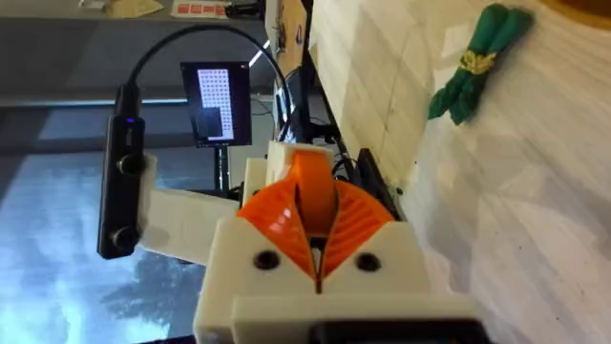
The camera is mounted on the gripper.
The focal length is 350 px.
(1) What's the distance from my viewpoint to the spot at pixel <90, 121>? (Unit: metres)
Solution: 2.5
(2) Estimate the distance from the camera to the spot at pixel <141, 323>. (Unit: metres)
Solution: 2.2
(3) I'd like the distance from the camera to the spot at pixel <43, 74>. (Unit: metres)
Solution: 2.5
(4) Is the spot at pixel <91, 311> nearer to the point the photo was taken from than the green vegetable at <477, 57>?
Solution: No
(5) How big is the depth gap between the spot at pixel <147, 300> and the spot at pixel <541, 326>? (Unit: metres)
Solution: 2.0
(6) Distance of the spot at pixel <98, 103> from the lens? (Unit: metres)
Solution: 2.6
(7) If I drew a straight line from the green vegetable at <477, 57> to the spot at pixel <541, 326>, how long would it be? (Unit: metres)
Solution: 0.2
